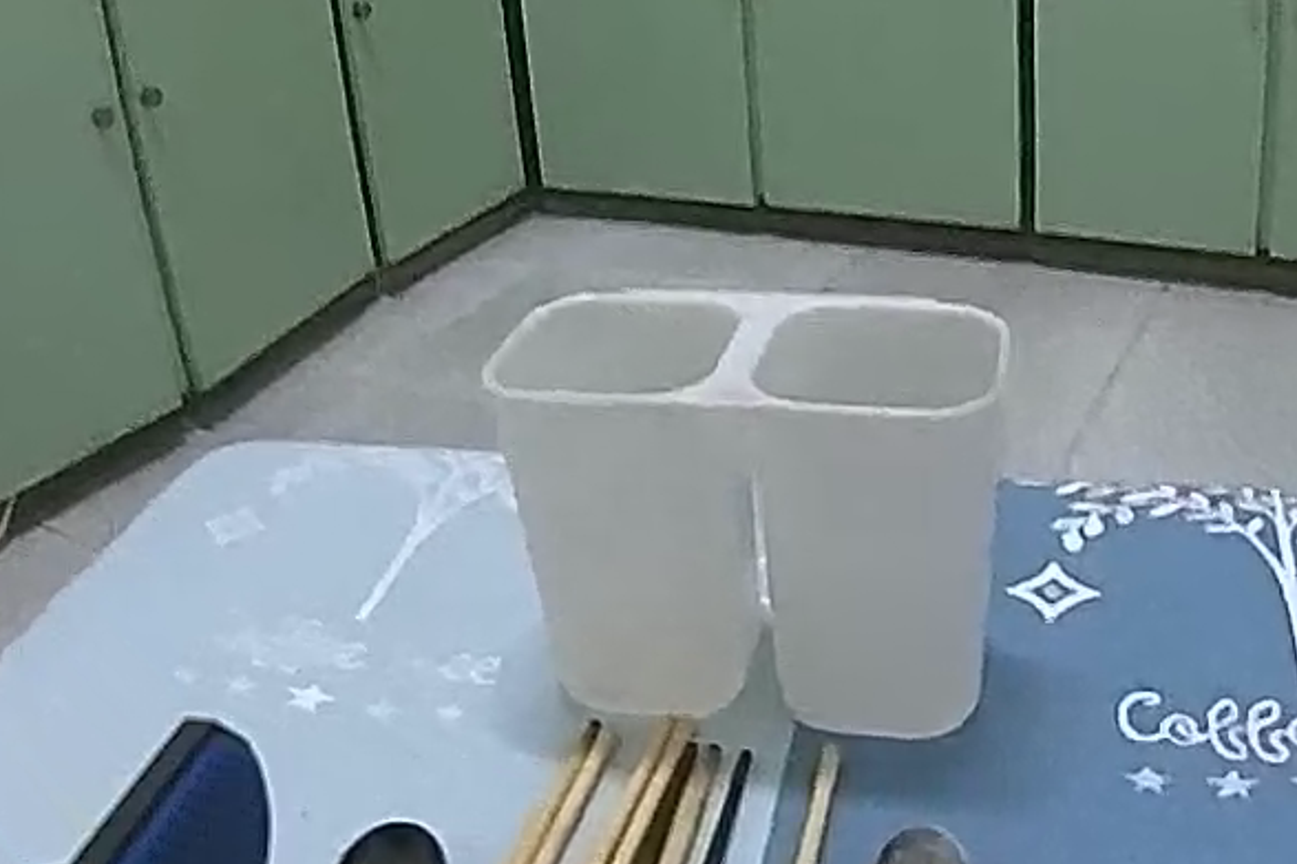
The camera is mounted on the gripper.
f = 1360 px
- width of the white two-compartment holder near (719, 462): 14.1 centimeters
